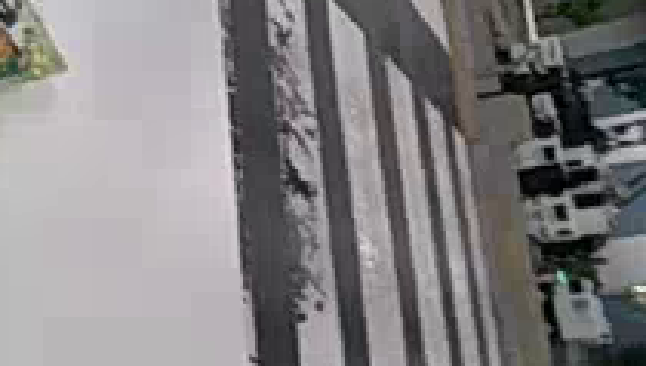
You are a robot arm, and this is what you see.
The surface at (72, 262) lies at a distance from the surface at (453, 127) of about 18.9 ft.
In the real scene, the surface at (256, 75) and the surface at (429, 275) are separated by 7.1 ft, point to point.
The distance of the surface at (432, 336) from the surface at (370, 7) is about 6.6 ft.
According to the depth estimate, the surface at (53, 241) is 1.2 ft from the camera.
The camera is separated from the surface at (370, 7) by 13.7 ft.
